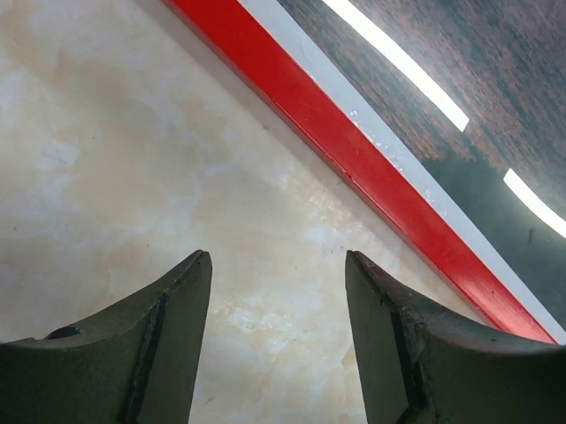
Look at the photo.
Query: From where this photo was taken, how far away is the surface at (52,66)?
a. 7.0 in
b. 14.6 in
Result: a
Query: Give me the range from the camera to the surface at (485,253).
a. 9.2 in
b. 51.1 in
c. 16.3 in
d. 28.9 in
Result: a
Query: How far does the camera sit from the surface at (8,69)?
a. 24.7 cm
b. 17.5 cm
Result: b
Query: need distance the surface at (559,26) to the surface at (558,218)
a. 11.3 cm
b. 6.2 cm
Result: a
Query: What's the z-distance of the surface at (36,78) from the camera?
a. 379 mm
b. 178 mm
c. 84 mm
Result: b
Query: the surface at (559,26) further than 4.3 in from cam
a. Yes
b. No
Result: a
